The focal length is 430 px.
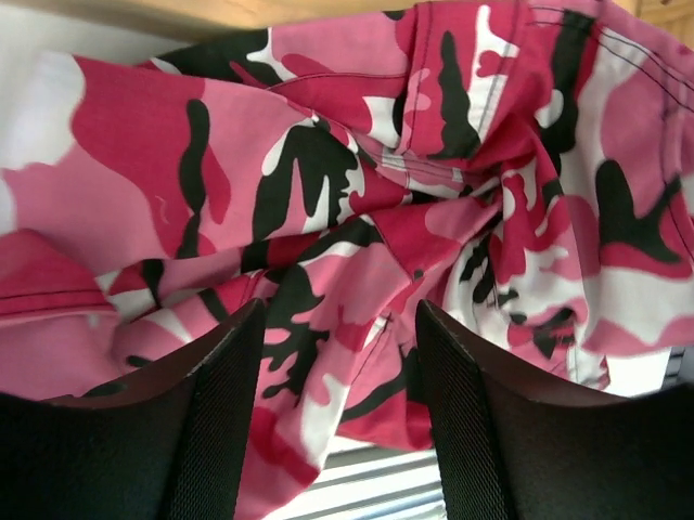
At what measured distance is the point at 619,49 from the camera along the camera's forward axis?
0.24 metres

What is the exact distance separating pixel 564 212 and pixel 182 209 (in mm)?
223

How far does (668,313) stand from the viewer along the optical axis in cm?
24.2

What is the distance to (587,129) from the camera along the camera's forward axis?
259 mm

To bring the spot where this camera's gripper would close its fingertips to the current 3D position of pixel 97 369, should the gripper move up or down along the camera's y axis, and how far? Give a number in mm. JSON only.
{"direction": "down", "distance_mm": 30}

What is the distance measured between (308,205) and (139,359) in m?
0.14

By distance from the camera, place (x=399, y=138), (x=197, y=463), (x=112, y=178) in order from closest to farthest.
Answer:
1. (x=197, y=463)
2. (x=112, y=178)
3. (x=399, y=138)

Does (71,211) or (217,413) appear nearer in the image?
(217,413)

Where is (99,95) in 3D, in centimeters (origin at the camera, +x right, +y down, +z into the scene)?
(-11.2, -7.5, 19.0)

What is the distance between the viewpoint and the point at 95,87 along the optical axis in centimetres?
18.8

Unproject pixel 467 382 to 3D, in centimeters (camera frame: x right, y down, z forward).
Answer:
(2.6, 2.6, 9.2)

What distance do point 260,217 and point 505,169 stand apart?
16.7 cm

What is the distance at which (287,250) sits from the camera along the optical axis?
0.29m

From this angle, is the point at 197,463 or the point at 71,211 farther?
the point at 71,211

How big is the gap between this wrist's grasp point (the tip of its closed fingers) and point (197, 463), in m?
0.07

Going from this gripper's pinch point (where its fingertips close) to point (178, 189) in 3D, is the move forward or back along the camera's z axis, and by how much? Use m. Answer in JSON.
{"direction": "forward", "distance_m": 0.074}

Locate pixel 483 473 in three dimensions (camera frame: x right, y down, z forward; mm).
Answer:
(26, 41, 82)

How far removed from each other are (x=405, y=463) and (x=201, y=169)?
1.038 feet

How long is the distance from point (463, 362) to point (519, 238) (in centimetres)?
20.4

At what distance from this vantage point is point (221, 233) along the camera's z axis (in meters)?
0.26

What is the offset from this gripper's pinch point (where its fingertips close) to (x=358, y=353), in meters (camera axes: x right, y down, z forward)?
(0.009, 0.036, 0.105)

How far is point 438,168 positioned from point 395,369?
158 millimetres

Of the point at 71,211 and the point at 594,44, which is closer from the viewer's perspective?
the point at 71,211

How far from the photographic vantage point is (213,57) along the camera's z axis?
0.712 ft

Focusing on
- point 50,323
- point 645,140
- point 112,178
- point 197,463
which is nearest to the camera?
point 197,463

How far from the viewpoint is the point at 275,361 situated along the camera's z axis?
0.28m

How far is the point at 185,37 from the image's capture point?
0.24m
